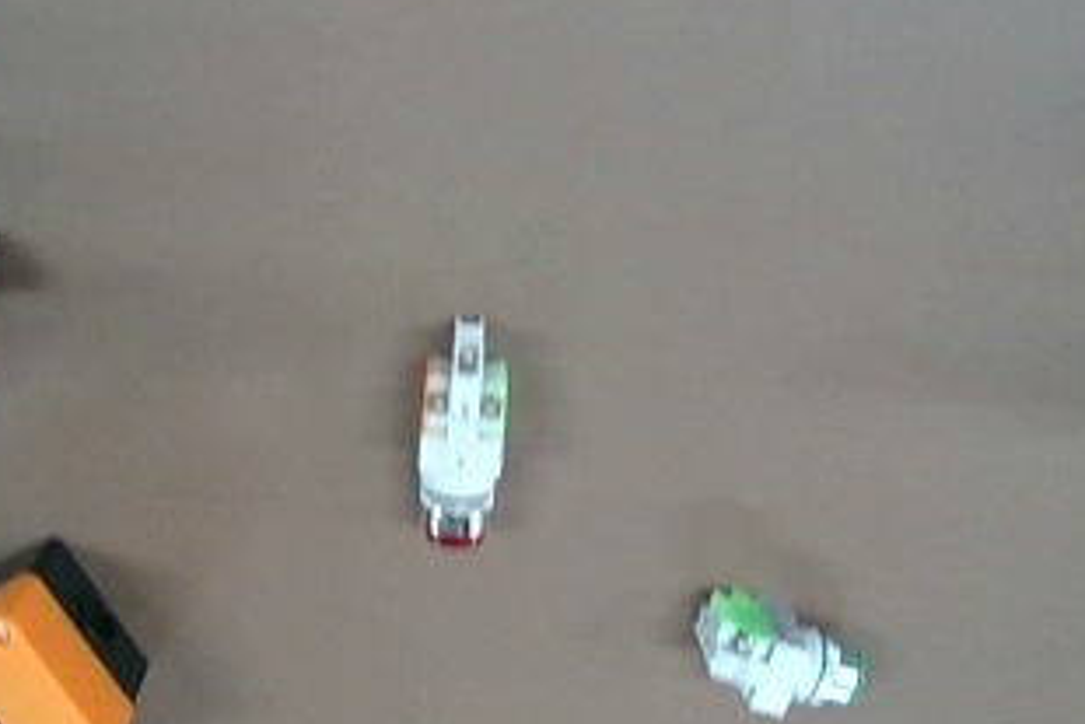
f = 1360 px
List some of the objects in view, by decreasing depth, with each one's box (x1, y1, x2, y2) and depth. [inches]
1. white green pneumatic fitting: [693, 588, 868, 717], 20.3 in
2. white electrical connector: [416, 318, 508, 549], 19.2 in

